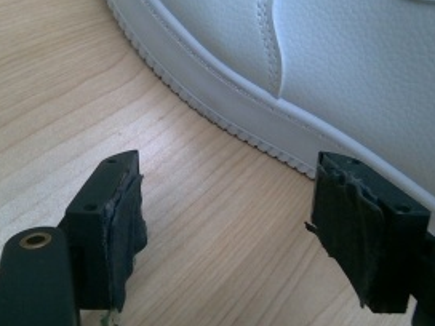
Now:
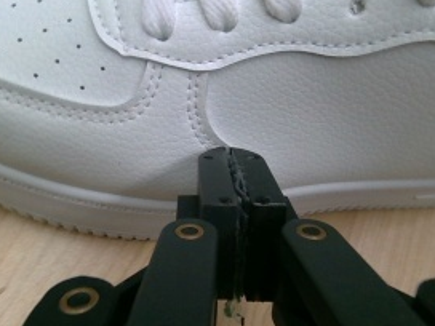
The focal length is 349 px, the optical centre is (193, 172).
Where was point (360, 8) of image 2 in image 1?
out of view
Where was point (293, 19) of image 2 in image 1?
out of view
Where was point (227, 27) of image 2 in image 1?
out of view
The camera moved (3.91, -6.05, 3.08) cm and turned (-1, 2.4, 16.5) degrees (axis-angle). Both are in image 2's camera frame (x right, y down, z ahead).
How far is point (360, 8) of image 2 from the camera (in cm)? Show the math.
In image 1: out of view, so can't triangulate
Estimated depth ≈ 9.3 cm
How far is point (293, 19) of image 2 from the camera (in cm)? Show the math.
In image 1: out of view, so can't triangulate
Estimated depth ≈ 9.2 cm
